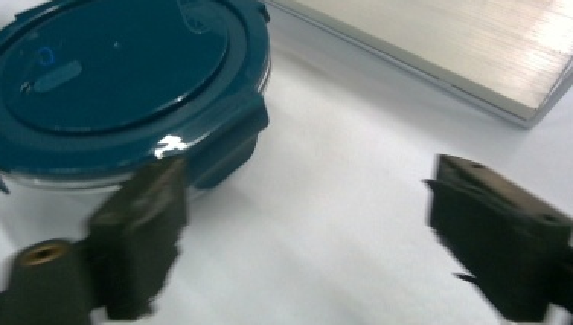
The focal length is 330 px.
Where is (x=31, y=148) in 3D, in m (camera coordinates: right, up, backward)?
(-0.100, 0.005, -0.126)

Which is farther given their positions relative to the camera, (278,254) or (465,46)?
(465,46)

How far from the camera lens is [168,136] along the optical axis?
0.13 m

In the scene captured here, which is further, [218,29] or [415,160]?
[415,160]

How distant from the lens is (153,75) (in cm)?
14.6

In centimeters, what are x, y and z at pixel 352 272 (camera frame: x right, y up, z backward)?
(3.2, -5.4, -16.4)

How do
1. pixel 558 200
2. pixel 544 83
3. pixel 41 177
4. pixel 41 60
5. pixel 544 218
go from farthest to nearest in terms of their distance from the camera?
1. pixel 544 83
2. pixel 558 200
3. pixel 41 60
4. pixel 41 177
5. pixel 544 218

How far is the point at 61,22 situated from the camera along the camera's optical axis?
6.73 inches

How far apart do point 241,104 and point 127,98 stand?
0.05 meters

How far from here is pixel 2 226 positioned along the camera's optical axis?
18.0 cm

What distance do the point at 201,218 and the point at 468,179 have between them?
5.43 inches

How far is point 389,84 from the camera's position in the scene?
0.785ft

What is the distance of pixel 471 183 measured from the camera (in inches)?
3.16

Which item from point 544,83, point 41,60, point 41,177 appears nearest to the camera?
point 41,177

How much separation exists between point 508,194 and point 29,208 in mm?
227

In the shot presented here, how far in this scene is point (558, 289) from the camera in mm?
67

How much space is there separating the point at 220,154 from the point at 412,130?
0.14 meters

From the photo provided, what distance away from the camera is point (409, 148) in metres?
0.21

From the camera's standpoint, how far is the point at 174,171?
84 mm

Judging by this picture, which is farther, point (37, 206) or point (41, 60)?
point (37, 206)

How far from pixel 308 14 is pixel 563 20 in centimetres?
19.6

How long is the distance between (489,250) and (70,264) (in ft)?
0.28

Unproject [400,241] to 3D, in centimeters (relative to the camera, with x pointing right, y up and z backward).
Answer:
(5.8, -4.1, -17.3)
